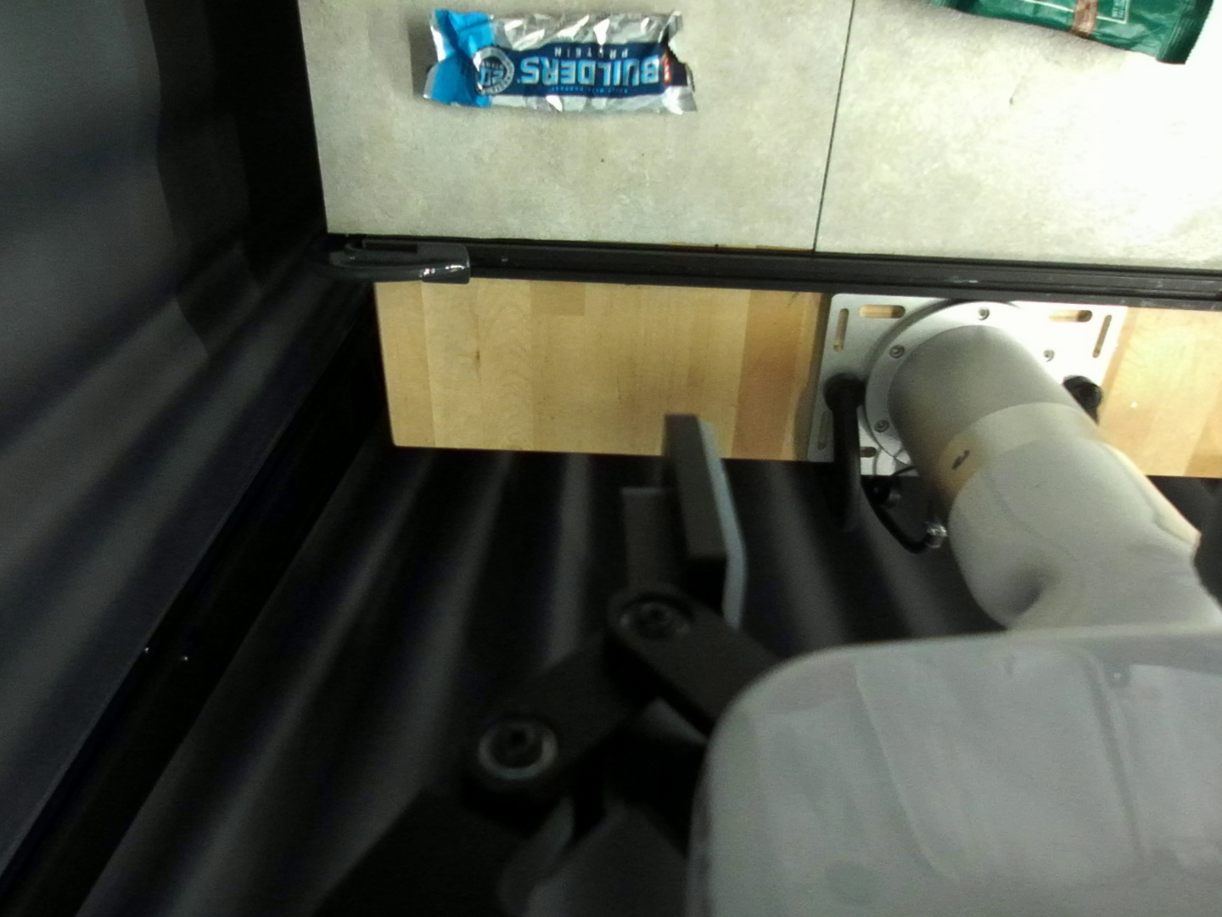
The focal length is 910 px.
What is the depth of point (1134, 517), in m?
0.36
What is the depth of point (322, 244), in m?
0.57
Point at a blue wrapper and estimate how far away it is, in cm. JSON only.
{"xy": [543, 62], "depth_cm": 49.9}
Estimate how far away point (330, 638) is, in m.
0.80
